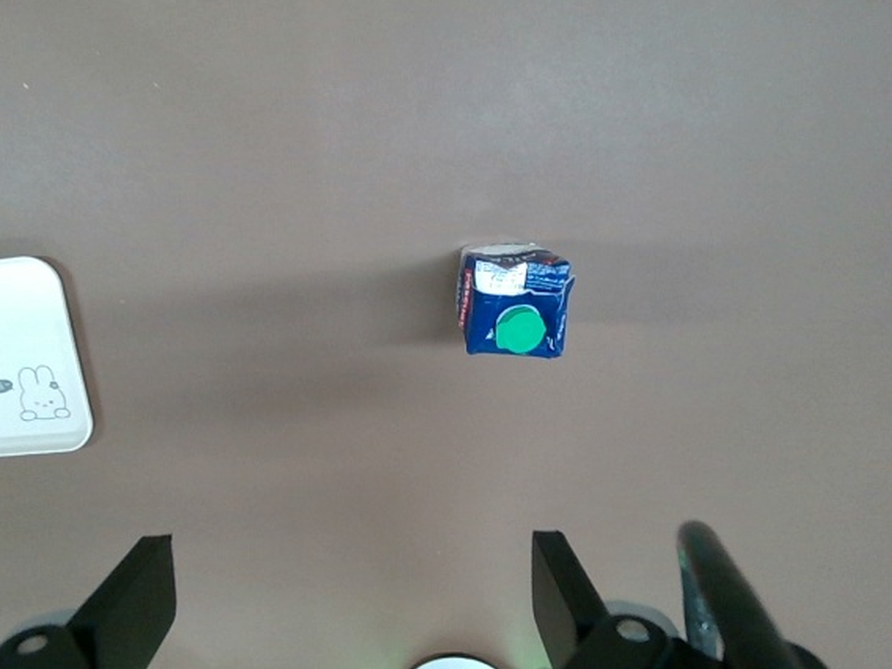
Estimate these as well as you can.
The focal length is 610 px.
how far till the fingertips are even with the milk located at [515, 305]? 0.284 m
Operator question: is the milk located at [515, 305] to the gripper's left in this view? No
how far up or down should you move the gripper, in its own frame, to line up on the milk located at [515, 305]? 0.039 m up
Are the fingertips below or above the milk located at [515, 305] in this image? Below
